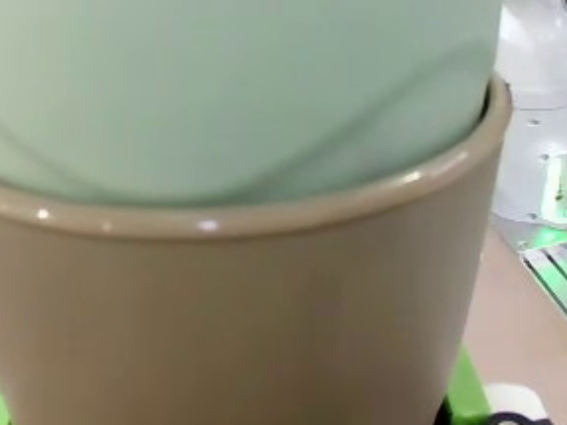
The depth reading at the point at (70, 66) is 6.3 cm.
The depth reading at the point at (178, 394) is 7.8 cm.
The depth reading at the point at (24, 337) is 8.0 cm.
